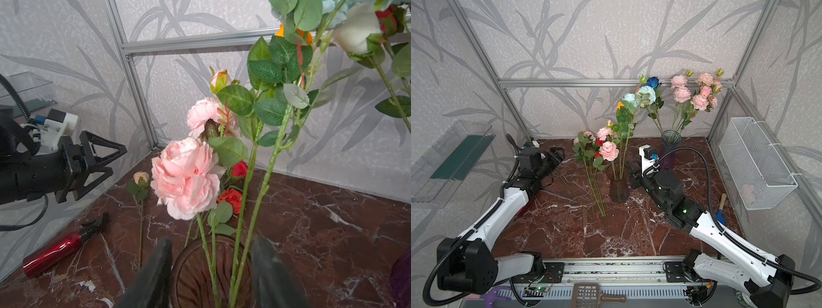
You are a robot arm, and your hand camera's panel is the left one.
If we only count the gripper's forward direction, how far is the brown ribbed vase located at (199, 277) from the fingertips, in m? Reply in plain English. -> 0.096 m.
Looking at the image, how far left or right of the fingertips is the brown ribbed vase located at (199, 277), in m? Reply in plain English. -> Roughly 0.010 m to the left.
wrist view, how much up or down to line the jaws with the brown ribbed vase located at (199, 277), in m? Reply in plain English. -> The brown ribbed vase located at (199, 277) is 0.192 m down.
